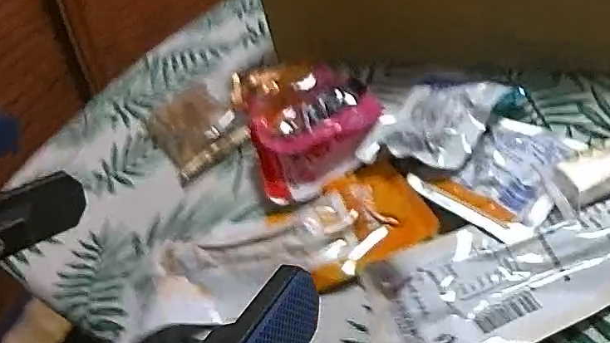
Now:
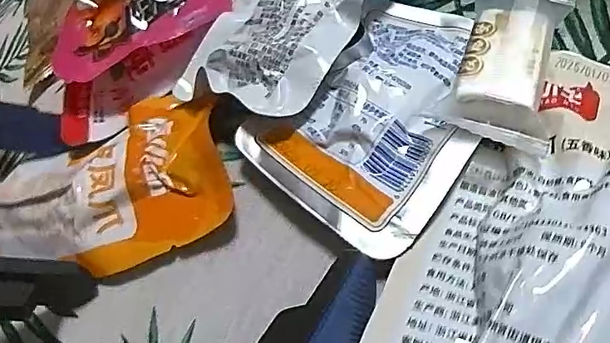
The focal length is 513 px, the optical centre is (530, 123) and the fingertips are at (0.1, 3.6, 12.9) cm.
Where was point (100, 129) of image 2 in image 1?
[299, 192]
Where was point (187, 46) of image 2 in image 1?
[354, 138]
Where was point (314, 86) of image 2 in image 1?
[464, 155]
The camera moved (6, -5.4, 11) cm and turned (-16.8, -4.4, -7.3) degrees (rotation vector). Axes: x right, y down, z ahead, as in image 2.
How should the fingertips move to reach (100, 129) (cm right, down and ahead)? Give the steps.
Same point in image 1: (299, 192)
Lens distortion: too large to triangulate
Estimated depth ≈ 14.1 cm
Right of the camera ≈ -16.0 cm
Down from the camera ≈ 0.2 cm
Offset = (right, down, depth) − fingertips = (-16.0, 0.2, 14.1) − (0.1, 3.6, 12.9) = (-16.1, -3.4, 1.2) cm
Between the fingers? no
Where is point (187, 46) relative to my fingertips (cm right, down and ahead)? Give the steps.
Same point in image 1: (354, 138)
Lens distortion: too large to triangulate
Estimated depth ≈ 16.0 cm
Right of the camera ≈ -12.9 cm
Down from the camera ≈ -2.9 cm
Offset = (right, down, depth) − fingertips = (-12.9, -2.9, 16.0) − (0.1, 3.6, 12.9) = (-13.0, -6.5, 3.1) cm
Between the fingers? no
